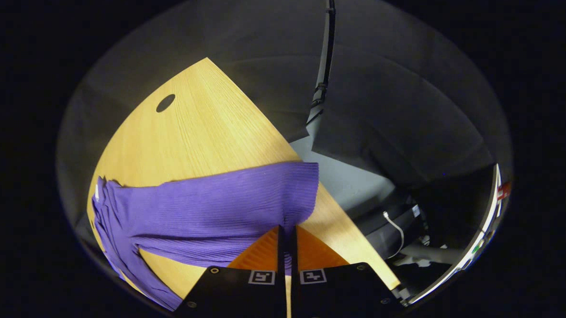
camera to the surface at (235, 115) distance pls
Answer in cm.
I'd say 18.9 cm.
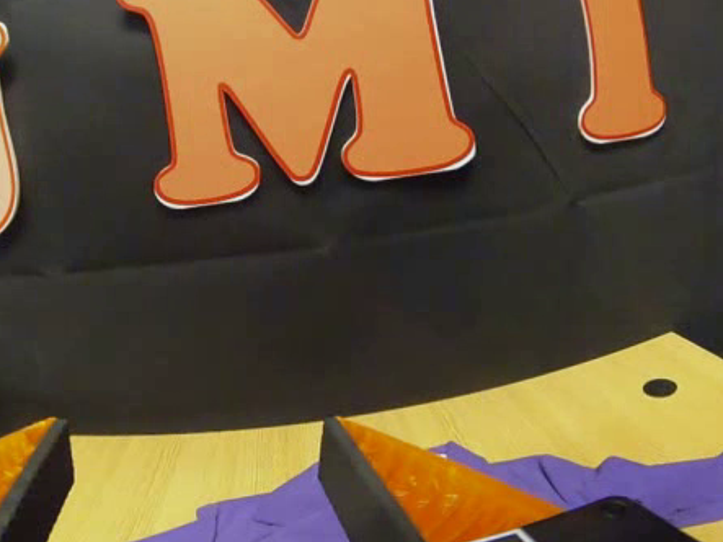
camera to the surface at (573, 191) distance pls
Answer in cm.
I'd say 67.5 cm.
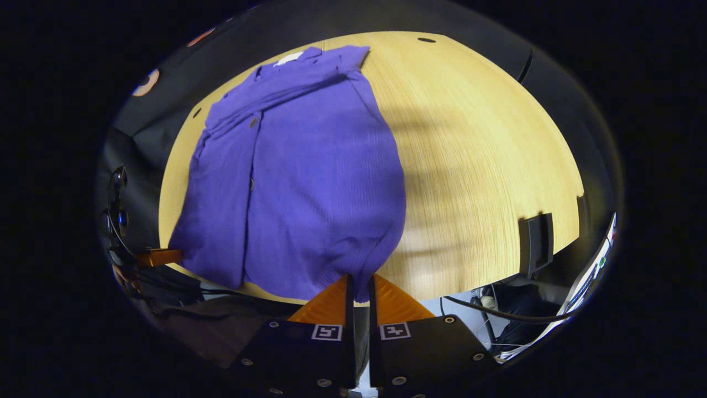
camera to the surface at (216, 224) distance pls
Answer in cm.
I'd say 20.3 cm.
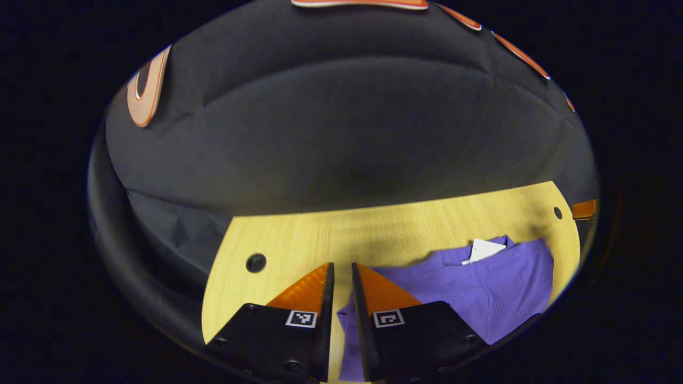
camera to the surface at (238, 180) distance pls
Answer in cm.
I'd say 27.8 cm.
